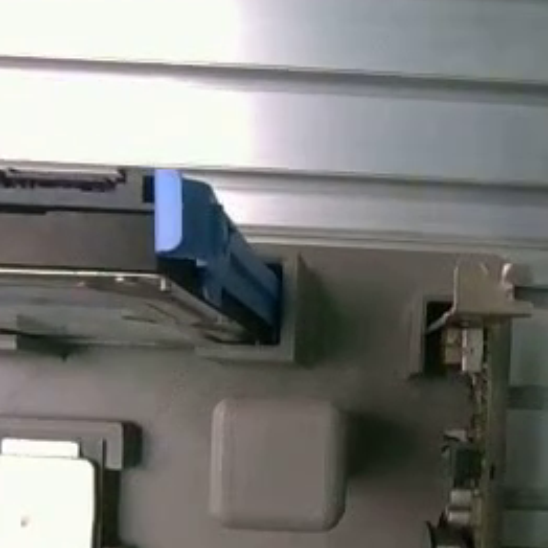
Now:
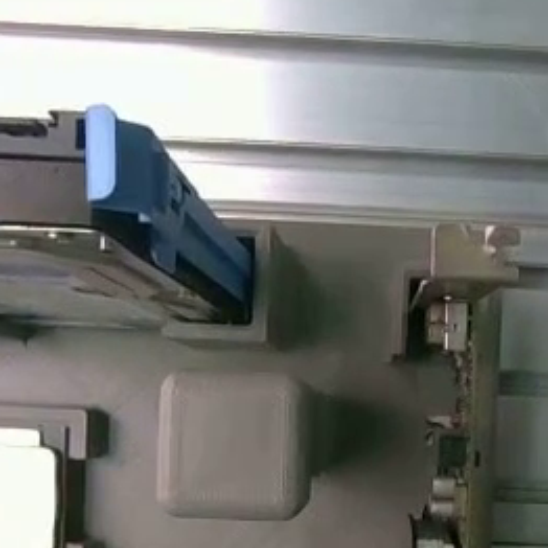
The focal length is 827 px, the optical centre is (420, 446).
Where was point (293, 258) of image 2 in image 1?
[317, 281]
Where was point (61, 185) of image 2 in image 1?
[129, 235]
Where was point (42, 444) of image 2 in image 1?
[81, 455]
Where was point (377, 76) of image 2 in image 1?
[394, 108]
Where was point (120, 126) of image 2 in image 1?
[185, 186]
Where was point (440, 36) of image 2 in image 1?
[453, 71]
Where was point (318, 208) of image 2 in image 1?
[339, 232]
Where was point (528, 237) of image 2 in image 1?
[536, 262]
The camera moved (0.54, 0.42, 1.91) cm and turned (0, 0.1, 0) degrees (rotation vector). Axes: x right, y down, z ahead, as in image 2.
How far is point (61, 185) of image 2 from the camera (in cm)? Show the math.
In image 1: (129, 235)
Lens distortion: small
Without the rotation = (129, 235) rotated by (0, -0.1, 0) degrees = (127, 235)
Shift in x = 127 − 61 = 66 px
Pixels from centre = 127 − 420 = -293 px
Depth = (focal length × move right − pixels from centre × move ahead) ÷ shift = (827 × 0.54 − (-293) × 1.91) ÷ 66 = (446.58 − (-559.63)) ÷ 66 = 1006.21 ÷ 66 = 15.2 cm
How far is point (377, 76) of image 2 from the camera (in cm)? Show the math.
In image 1: (394, 108)
Lens distortion: small
Without the rotation = (394, 108) rotated by (0, -0.1, 0) degrees = (393, 108)
Shift in y = 108 − 76 = 32 px
Pixels from centre = 108 − 446 = -338 px
Depth = (focal length × move down − pixels from centre × move ahead) ÷ shift = (827 × 0.42 − (-338) × 1.91) ÷ 32 = (347.34 − (-645.58)) ÷ 32 = 992.92 ÷ 32 = 31.0 cm
